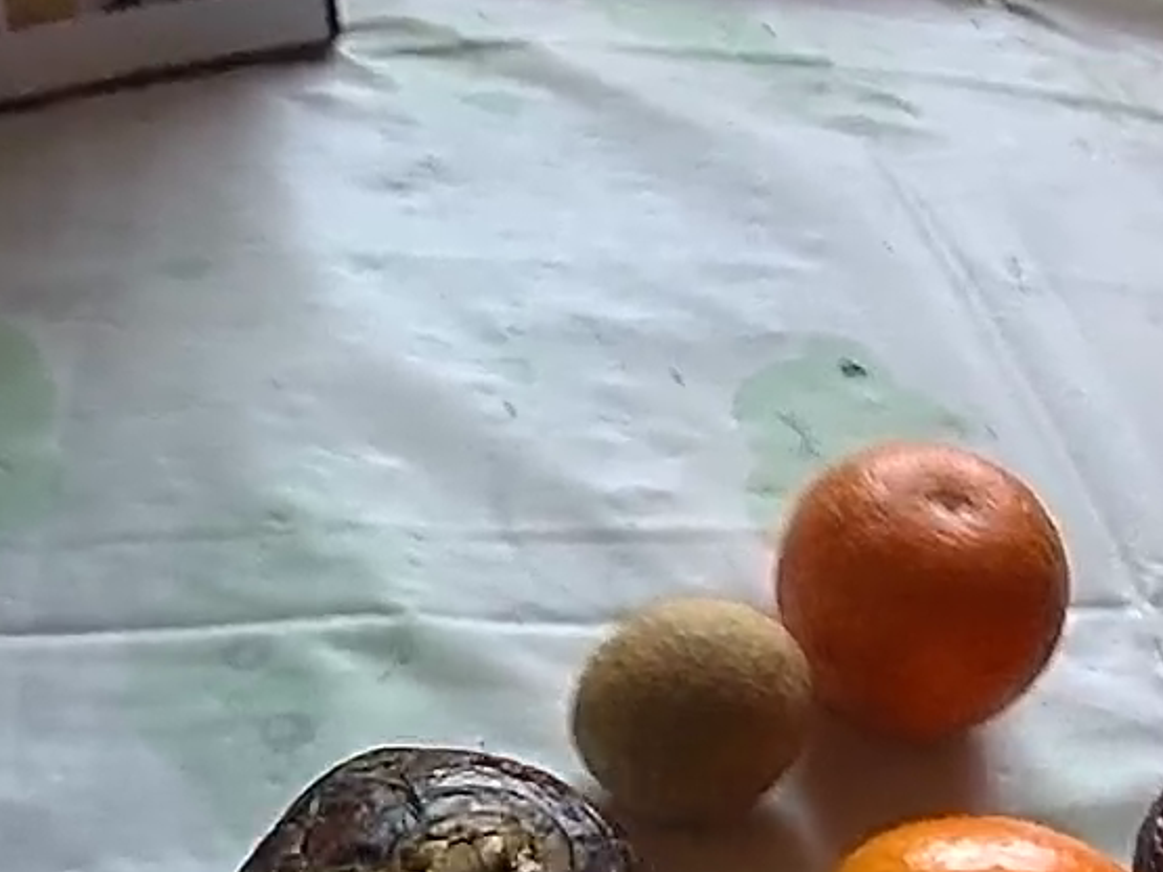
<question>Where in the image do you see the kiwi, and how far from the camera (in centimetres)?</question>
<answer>column 688, row 707, 14.3 cm</answer>
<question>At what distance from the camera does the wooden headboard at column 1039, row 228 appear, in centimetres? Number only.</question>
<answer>not found</answer>
